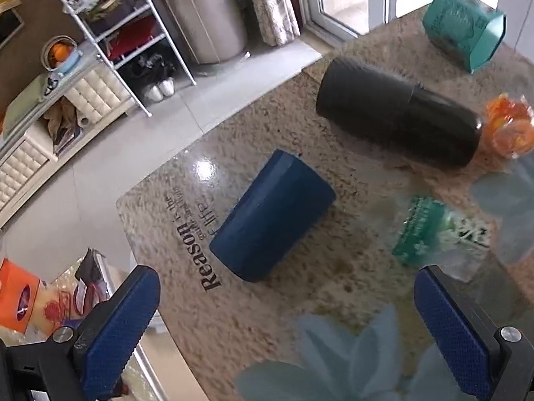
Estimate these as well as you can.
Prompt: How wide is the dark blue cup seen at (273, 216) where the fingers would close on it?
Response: Close to 2.7 inches.

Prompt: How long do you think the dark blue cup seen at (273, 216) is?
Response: It's 4.5 inches long.

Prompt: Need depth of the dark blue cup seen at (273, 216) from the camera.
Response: Maybe 10.5 inches.

